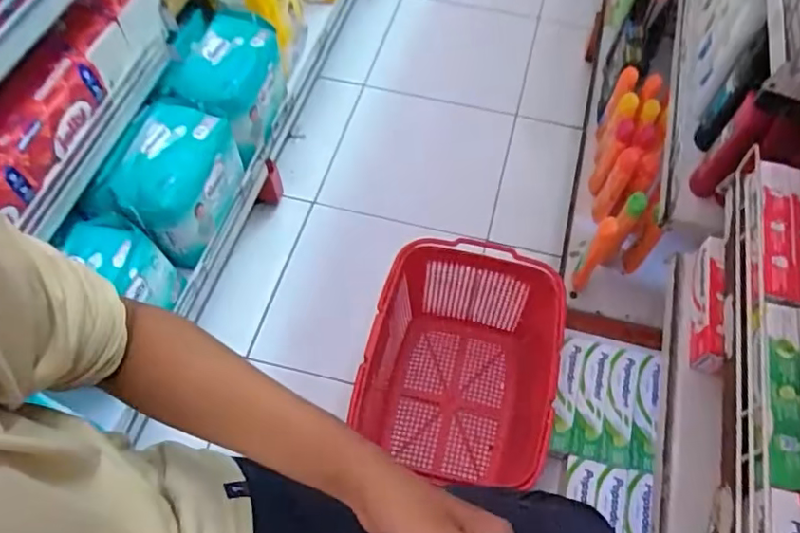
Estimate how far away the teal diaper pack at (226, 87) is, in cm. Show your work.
Edges: (179, 29), (279, 113)
Physical size ≈ 23.7 cm
Apparent size = √((279 − 179)² + (113 − 29)²) = 131 px
Focal length ≈ 570 px
Distance = focal length × physical size ÷ apparent size = 570 × 23.7 ÷ 131 = 103.1 cm
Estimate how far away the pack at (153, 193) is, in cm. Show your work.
Edges: (223, 117), (151, 240)
Physical size ≈ 23.4 cm
Apparent size = √((223 − 151)² + (240 − 117)²) = 143 px
Distance = focal length × physical size ÷ apparent size = 570 × 23.4 ÷ 143 = 93.3 cm
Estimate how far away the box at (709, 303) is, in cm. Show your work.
Edges: (709, 237), (708, 370)
Physical size ≈ 16.1 cm
Apparent size = √((709 − 708)² + (370 − 237)²) = 133 px
Distance = focal length × physical size ÷ apparent size = 570 × 16.1 ÷ 133 = 69.0 cm
